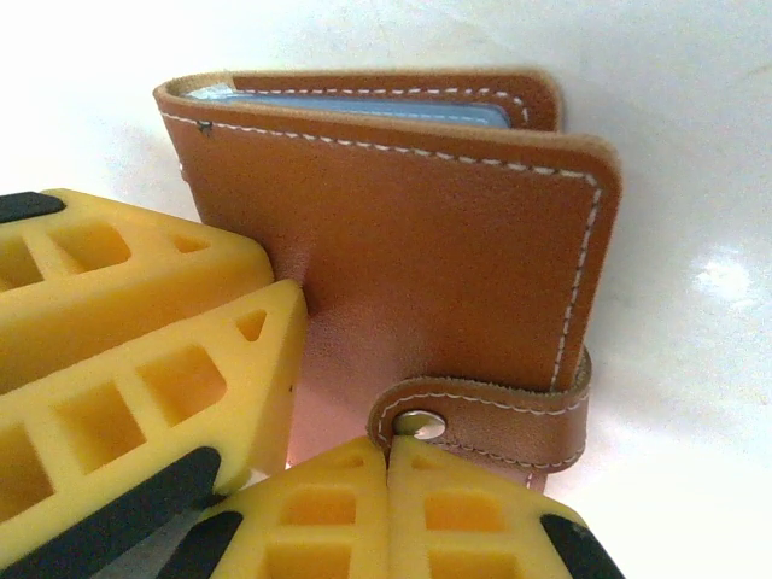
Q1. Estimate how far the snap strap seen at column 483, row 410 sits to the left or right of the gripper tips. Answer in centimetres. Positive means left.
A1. -1.5

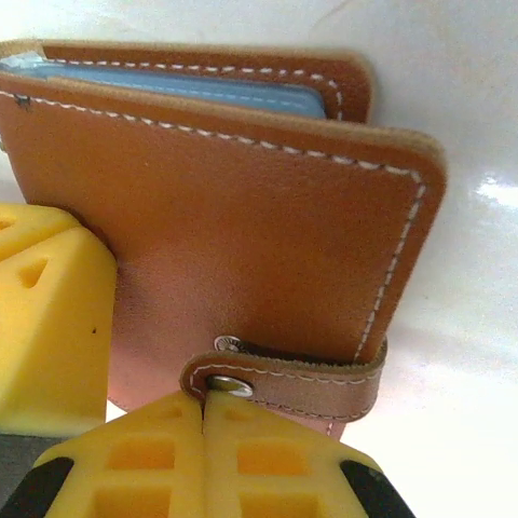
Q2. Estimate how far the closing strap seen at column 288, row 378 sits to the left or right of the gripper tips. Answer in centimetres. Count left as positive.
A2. -1.5

